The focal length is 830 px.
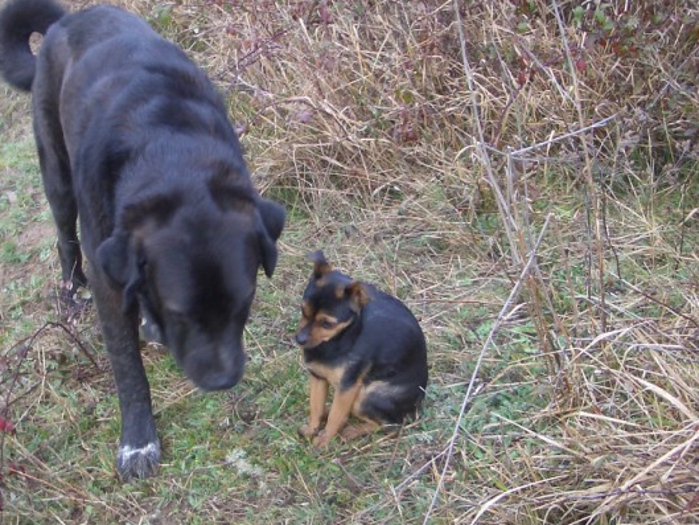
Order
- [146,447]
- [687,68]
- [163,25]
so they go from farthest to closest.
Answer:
[163,25] → [687,68] → [146,447]

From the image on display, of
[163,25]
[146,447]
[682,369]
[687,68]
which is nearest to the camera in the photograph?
[682,369]

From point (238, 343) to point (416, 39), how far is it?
2.85 m

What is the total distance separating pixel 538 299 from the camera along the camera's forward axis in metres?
3.22

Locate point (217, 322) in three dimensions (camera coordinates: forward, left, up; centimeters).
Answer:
(282, 46, -21)

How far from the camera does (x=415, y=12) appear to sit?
5144mm

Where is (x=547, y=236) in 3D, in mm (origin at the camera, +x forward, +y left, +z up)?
(4221, -994, 132)

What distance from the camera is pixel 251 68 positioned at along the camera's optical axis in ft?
18.1

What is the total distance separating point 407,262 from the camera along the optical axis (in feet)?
14.3

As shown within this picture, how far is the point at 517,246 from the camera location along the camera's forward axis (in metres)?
3.31

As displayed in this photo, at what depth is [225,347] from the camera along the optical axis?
9.41 ft

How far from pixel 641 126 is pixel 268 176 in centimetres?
209

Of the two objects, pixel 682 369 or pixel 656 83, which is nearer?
pixel 682 369

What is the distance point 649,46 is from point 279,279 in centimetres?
230

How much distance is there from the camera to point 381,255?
14.4 feet

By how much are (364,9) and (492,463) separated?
3.29 metres

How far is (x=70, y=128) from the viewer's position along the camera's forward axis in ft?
11.8

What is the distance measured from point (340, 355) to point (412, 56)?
8.12ft

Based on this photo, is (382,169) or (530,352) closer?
(530,352)

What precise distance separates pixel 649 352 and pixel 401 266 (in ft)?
4.95

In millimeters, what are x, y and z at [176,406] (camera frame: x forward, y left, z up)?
(3717, 789, -657)

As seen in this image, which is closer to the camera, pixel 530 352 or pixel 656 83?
pixel 530 352

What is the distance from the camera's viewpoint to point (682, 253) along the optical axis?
156 inches
